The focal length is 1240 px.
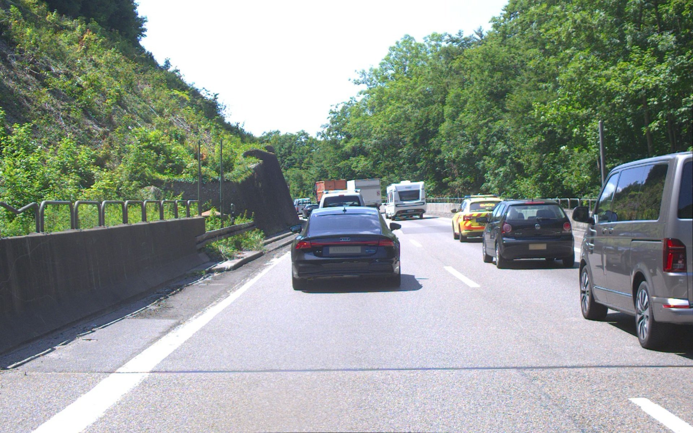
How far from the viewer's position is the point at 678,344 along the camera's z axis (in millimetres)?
11461

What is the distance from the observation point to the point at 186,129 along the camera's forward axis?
6018 cm

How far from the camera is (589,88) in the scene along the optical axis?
5495 cm

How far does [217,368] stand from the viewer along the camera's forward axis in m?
11.5

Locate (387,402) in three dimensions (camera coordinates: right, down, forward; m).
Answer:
(0.33, 1.45, 9.48)

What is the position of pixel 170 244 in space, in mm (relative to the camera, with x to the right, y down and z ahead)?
(-3337, 618, 23731)

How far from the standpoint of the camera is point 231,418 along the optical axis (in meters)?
8.80

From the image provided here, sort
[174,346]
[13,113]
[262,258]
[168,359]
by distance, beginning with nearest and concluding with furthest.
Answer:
1. [168,359]
2. [174,346]
3. [262,258]
4. [13,113]

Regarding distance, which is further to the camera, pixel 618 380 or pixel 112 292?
pixel 112 292

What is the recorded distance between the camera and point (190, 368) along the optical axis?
11416mm

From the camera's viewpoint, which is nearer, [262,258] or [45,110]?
[262,258]

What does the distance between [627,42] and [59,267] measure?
32933 millimetres

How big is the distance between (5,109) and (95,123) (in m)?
7.12

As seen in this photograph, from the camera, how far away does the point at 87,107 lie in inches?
1940

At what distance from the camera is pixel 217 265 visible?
1103 inches

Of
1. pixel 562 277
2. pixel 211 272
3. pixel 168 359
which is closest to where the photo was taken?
pixel 168 359

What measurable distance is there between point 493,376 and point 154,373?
303cm

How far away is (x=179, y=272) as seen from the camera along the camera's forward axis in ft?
77.6

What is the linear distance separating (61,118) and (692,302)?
38559 mm

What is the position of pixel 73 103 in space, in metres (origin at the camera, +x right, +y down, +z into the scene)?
(-10.65, -4.24, 48.54)

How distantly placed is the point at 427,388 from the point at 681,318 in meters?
2.48

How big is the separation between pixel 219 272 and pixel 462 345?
46.1ft

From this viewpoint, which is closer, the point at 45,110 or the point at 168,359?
the point at 168,359
